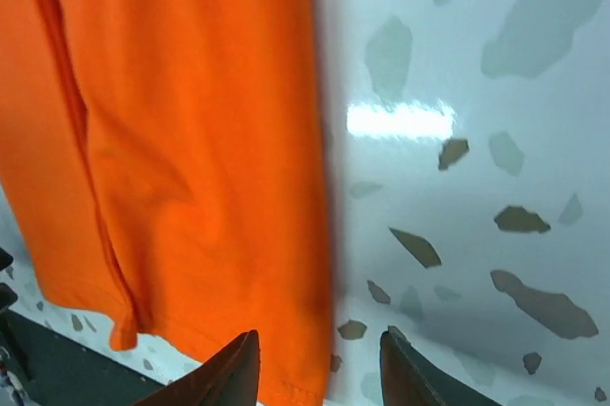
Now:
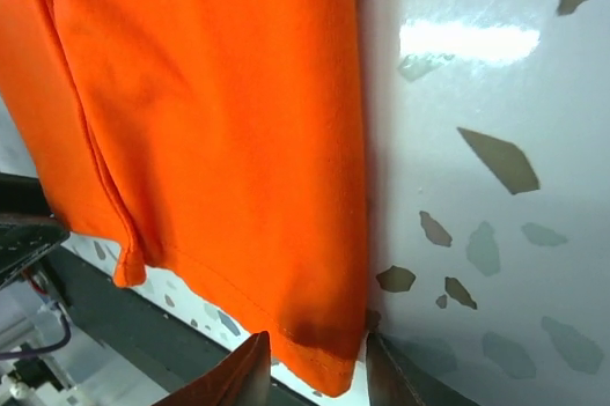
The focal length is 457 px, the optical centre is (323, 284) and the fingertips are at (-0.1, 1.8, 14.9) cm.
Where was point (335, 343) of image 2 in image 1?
[308, 382]
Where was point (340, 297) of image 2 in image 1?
[312, 343]
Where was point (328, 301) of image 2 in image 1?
[302, 347]
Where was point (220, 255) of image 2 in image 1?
[210, 319]
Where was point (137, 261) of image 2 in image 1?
[131, 329]
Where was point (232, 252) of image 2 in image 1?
[221, 317]
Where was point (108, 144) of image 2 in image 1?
[118, 236]
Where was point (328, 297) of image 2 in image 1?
[302, 344]
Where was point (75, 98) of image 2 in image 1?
[94, 203]
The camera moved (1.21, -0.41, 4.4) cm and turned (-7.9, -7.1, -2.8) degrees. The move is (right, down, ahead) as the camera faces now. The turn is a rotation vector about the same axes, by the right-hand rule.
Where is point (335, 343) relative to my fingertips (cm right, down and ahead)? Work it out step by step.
Same point in image 1: (308, 382)
Lens distortion: small
With the camera's turn undone = (308, 382) rotated by (7.9, 7.1, 2.8) degrees = (361, 318)
Shift in x = 361 - 335 = 26 px
Pixels from centre = 361 - 323 = 38 px
Depth = (focal length × move right - pixels from centre × move ahead) / shift = (457 × 1.21 - 38 × 4.4) / 26 = (552.97 - 167.2) / 26 = 385.77 / 26 = 14.8 cm
Right of the camera = (x - centre x) × depth / focal length = (335 - 323) × 14.8 / 457 = 0.4 cm
Down from the camera = (y - centre y) × depth / focal length = (343 - 284) × 14.8 / 457 = 1.9 cm
From the fingertips = (right, down, depth) - fingertips = (0.4, 1.9, 14.8) - (-0.1, 1.8, 14.9) = (0.5, 0.1, -0.1) cm
Between the fingers? yes
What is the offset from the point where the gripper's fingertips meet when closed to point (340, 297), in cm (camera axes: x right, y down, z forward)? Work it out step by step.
Same point in image 1: (312, 343)
Lens distortion: small
With the camera's turn undone = (312, 343) rotated by (7.9, 7.1, 2.8) degrees = (367, 281)
Shift in x = 367 - 340 = 27 px
Pixels from centre = 367 - 323 = 44 px
Depth = (focal length × move right - pixels from centre × move ahead) / shift = (457 × 1.21 - 44 × 4.4) / 27 = (552.97 - 193.6) / 27 = 359.37 / 27 = 13.3 cm
Right of the camera = (x - centre x) × depth / focal length = (340 - 323) × 13.3 / 457 = 0.5 cm
Down from the camera = (y - centre y) × depth / focal length = (297 - 284) × 13.3 / 457 = 0.4 cm
From the fingertips = (right, down, depth) - fingertips = (0.5, 0.4, 13.3) - (-0.1, 1.8, 14.9) = (0.6, -1.4, -1.6) cm
Between the fingers? no
